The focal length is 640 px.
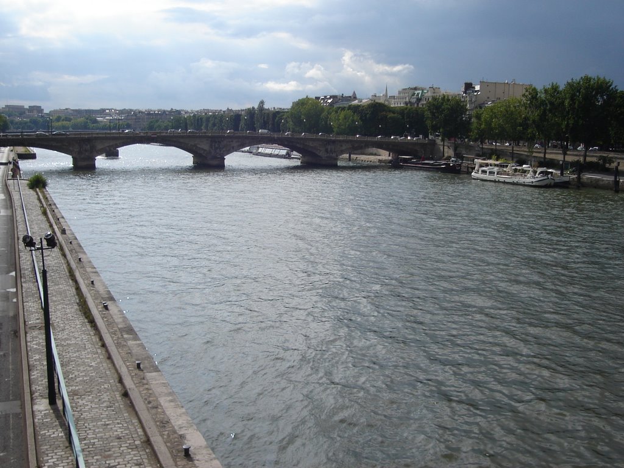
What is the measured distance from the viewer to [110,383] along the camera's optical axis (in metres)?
12.9

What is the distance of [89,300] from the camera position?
1792 centimetres

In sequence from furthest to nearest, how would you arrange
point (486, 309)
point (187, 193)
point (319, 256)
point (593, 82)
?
1. point (593, 82)
2. point (187, 193)
3. point (319, 256)
4. point (486, 309)

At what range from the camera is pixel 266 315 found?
67.5 ft

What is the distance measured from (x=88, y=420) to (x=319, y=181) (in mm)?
54871

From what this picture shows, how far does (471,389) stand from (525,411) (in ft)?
4.65

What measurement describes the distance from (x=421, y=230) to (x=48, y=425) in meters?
26.9

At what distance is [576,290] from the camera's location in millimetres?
23766

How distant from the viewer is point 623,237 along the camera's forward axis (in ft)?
115

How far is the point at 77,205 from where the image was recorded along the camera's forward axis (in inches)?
1737

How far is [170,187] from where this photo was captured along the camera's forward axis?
57.0 meters

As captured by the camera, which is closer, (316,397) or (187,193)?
(316,397)

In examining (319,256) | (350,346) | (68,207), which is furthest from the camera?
(68,207)

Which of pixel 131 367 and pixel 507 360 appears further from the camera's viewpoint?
pixel 507 360

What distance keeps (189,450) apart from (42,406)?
310 centimetres

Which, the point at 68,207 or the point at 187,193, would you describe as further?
the point at 187,193

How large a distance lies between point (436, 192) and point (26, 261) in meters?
38.8

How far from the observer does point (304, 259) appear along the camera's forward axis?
1115 inches

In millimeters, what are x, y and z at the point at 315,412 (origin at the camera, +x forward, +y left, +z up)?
(14211, -88, -3964)

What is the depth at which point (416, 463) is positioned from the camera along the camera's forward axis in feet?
40.6

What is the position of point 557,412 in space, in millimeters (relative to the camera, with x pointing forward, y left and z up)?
(14484, -5573, -4054)

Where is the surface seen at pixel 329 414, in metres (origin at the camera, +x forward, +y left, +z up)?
(14.13, -0.40, -4.00)

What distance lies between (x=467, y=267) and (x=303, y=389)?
13661 millimetres
